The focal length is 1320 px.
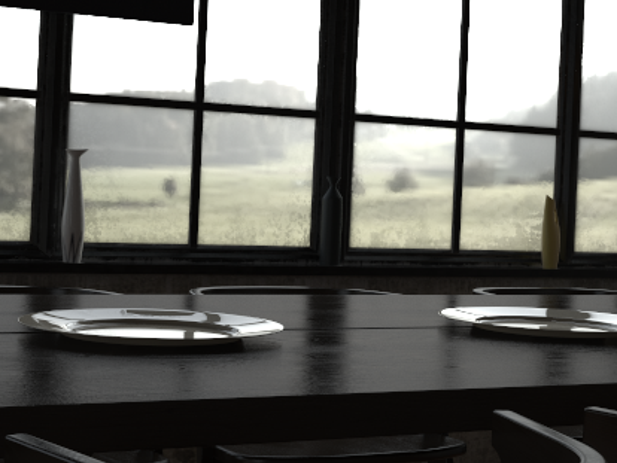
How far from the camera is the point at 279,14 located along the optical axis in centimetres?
515

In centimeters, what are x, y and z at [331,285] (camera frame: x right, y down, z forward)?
(9, 21, 520)

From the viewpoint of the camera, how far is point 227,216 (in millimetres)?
5095

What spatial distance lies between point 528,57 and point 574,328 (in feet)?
9.08

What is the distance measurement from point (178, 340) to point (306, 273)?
8.74 ft

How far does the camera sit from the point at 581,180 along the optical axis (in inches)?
231

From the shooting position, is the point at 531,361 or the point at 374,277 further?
the point at 374,277

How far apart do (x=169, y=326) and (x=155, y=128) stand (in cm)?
224

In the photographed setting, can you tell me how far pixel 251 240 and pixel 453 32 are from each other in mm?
1264

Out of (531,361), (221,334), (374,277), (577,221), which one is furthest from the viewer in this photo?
(577,221)

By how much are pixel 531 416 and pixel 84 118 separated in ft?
9.80

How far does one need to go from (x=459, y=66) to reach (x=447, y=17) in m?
0.21

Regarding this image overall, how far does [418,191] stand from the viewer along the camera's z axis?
5479mm

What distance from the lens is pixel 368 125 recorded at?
5.36 meters

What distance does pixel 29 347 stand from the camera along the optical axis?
239 cm

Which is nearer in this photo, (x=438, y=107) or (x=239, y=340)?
(x=239, y=340)

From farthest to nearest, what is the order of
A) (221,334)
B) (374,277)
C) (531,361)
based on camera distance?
1. (374,277)
2. (221,334)
3. (531,361)

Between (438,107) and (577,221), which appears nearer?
(438,107)

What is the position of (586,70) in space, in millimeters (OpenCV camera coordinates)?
(1238, -717, 5843)

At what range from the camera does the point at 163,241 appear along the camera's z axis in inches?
196

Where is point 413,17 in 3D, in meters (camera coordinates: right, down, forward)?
(0.43, -0.89, 5.43)

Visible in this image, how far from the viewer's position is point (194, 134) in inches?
197

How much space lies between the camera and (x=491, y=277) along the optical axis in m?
5.54
